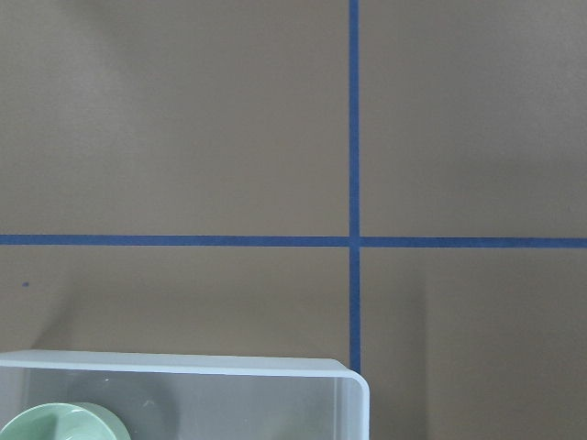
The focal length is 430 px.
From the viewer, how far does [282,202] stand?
416 millimetres

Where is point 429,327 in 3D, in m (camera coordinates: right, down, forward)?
(0.126, 0.098, 0.395)

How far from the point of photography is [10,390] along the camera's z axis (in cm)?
39.8

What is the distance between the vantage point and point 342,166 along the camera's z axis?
16.51 inches

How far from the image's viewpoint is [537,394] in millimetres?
384

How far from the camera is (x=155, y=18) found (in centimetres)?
44.9

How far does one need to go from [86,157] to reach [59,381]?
8.57 inches

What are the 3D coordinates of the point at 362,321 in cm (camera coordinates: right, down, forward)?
(6.4, 9.2, 39.8)

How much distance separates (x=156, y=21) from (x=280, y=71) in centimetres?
14.3

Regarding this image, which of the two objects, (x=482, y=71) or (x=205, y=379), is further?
(x=482, y=71)

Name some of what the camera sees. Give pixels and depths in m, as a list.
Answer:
- bowl [60,424]: 0.394 m

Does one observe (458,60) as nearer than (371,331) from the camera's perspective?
No

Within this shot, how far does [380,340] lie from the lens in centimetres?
39.5

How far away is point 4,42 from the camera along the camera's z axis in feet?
1.48

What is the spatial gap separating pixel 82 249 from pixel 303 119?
0.25 metres

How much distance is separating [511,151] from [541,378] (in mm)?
213

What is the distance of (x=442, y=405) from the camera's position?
1.264 feet

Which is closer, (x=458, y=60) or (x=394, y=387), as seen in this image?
(x=394, y=387)
